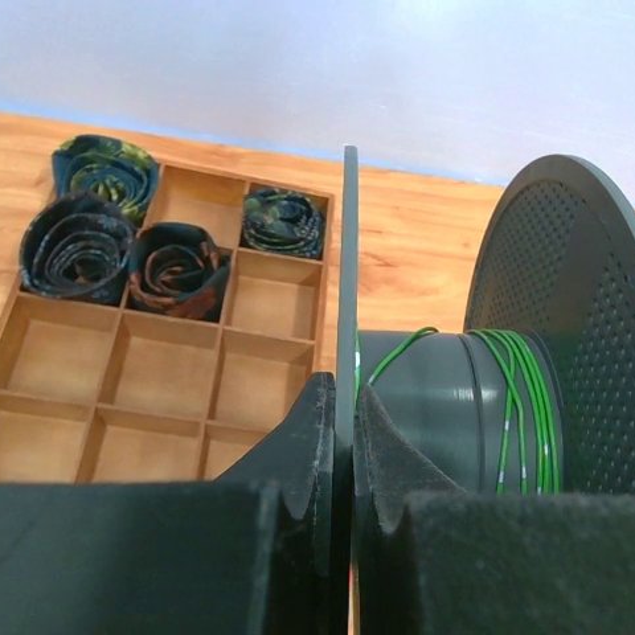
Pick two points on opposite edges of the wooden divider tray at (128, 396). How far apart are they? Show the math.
Physical size ≈ 26.3 cm
Opposite edges: (2, 318), (314, 369)
Size in pixels = √((314 − 2)² + (369 − 318)²) = 316 px
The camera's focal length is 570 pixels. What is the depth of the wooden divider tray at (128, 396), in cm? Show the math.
Distance = focal length × physical size / size in pixels = 570 × 26.3 / 316 = 47.4 cm
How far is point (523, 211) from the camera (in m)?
0.198
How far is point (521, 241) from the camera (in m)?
0.198
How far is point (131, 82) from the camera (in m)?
0.582
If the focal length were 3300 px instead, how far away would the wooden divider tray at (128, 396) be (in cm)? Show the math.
Distance = focal length × physical size / size in pixels = 3300 × 26.3 / 316 = 274.7 cm
